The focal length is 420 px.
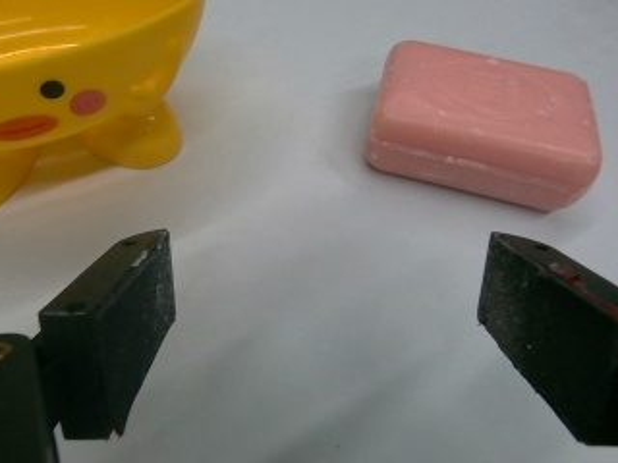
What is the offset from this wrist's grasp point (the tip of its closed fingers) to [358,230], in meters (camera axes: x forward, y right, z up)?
(0.034, 0.014, 0.008)

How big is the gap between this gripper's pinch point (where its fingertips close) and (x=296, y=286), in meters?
0.023

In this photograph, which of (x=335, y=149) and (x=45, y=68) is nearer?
(x=45, y=68)

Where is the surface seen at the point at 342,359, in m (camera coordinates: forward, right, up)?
(0.122, 0.010, -0.037)

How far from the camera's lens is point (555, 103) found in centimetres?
15.2

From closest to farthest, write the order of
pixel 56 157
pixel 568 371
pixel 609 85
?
pixel 568 371
pixel 56 157
pixel 609 85

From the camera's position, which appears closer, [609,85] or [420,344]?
[420,344]

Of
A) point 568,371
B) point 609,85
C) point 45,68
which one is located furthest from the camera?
point 609,85

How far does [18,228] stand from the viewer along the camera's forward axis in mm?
133

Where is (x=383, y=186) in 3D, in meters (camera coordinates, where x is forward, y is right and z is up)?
(0.160, 0.028, 0.017)

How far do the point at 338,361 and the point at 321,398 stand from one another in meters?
0.012

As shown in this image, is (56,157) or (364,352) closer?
(364,352)

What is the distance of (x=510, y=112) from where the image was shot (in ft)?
0.482

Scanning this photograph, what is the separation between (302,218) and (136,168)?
0.210 ft

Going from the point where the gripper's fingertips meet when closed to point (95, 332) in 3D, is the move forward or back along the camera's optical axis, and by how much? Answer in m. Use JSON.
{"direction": "back", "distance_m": 0.054}

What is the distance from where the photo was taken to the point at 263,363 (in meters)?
0.119

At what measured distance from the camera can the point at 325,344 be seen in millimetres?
124

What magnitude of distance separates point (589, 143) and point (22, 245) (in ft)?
0.619

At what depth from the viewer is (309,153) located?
0.165 meters

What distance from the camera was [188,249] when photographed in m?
0.136

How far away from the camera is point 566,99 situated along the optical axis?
0.154m

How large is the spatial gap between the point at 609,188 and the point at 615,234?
2.4cm

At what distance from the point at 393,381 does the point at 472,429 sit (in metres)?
0.024

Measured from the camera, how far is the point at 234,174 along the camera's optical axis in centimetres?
15.6

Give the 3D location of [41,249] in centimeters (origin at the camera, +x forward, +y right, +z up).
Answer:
(13.0, -8.6, -0.6)

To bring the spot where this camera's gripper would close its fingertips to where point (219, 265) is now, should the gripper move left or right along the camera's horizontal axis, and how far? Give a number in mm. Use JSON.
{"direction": "left", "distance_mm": 32}

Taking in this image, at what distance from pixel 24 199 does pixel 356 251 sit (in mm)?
116
